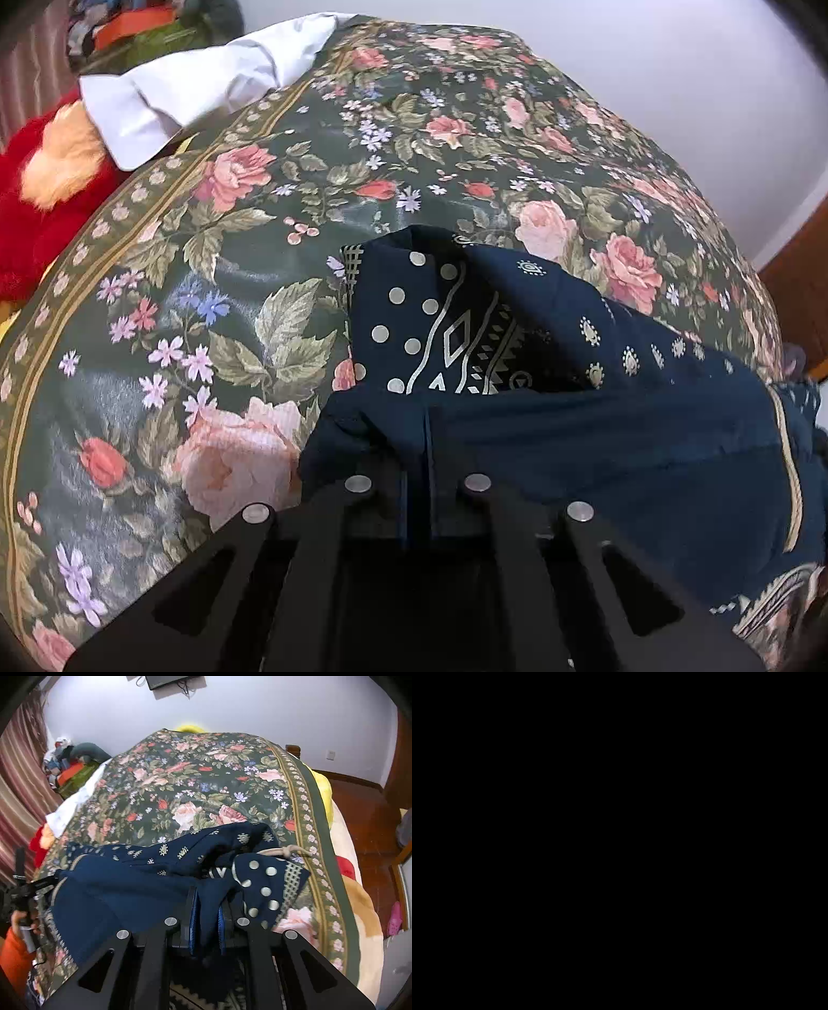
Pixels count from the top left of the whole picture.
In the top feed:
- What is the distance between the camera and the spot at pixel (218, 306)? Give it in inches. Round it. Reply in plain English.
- The spot at pixel (218, 306) has a depth from the camera of 5 inches.
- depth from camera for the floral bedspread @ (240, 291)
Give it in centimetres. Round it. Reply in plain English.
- In camera coordinates, the floral bedspread @ (240, 291) has a depth of 13 centimetres.
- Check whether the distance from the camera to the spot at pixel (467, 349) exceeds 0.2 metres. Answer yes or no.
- No
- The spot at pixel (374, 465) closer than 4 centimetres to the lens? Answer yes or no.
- No
